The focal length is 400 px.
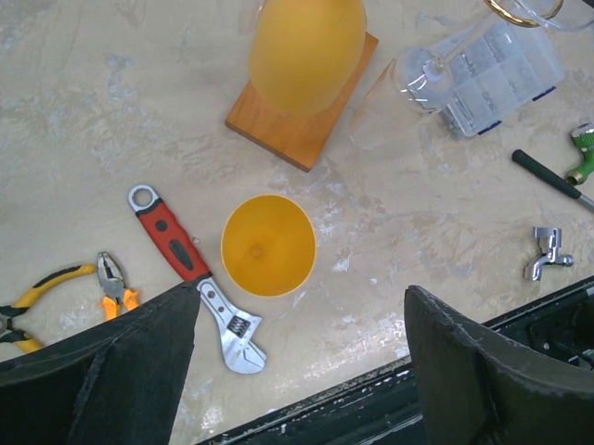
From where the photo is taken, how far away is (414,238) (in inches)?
21.24

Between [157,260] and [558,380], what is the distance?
45.9 cm

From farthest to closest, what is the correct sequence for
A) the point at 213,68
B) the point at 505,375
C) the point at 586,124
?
the point at 586,124, the point at 213,68, the point at 505,375

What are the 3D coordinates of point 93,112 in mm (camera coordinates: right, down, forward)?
(-236, -128, 479)

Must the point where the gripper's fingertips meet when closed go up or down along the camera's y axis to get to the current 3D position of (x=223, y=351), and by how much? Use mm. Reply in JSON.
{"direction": "down", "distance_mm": 123}

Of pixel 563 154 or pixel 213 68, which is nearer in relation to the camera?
pixel 213 68

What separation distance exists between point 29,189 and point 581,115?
31.34 inches

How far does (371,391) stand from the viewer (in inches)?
19.92

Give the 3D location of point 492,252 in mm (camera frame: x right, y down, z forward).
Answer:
(285, 44, 561)

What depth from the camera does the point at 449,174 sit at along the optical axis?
56.2cm

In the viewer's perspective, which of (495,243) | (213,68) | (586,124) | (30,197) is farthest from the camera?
(586,124)

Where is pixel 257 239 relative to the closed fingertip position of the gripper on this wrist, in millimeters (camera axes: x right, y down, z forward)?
(-42, -8, 271)

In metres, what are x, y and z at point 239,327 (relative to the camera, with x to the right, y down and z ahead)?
(-0.066, 0.123, 0.468)

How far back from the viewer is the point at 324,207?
1.705ft

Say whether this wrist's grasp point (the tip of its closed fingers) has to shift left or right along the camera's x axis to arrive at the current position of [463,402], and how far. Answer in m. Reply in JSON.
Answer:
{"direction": "right", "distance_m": 0.035}

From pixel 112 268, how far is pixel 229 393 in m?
0.196

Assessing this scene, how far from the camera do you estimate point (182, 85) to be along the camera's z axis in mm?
502

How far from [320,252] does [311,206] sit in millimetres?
61

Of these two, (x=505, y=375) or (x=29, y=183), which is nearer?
(x=505, y=375)

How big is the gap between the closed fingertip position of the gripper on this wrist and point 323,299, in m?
0.366

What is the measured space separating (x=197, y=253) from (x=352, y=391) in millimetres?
260

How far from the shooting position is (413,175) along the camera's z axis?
550 millimetres

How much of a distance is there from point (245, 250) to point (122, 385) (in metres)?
0.320

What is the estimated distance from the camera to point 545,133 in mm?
605

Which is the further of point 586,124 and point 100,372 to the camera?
point 586,124

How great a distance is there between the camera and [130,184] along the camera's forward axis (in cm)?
47.7

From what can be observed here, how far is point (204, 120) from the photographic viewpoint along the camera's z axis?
0.503 metres
